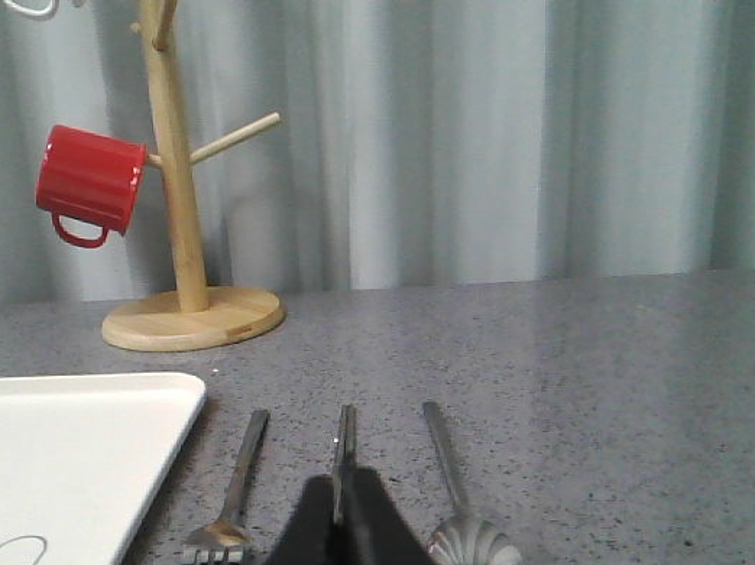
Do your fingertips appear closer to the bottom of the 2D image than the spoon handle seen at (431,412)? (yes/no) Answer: yes
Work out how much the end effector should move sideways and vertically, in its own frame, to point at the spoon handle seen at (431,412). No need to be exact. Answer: right 2 inches; down 5 inches
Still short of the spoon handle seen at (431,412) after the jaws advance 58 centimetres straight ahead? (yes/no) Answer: no
